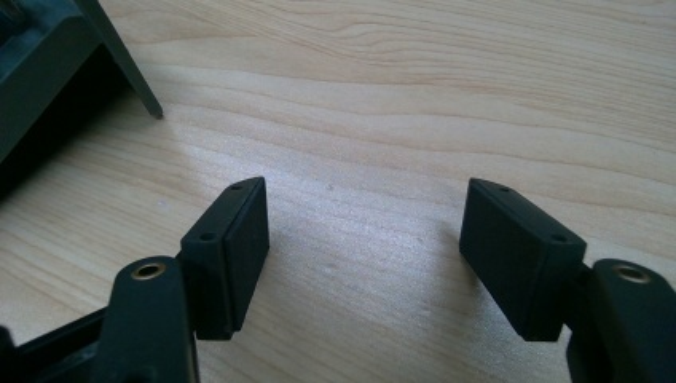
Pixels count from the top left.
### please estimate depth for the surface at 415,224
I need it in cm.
~11.1cm

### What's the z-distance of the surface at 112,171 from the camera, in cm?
~12.2cm

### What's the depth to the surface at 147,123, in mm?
~132mm

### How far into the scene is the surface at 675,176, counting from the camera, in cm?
~11.9cm

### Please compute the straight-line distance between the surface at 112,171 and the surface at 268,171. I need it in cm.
~5.6cm

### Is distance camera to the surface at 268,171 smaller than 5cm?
no

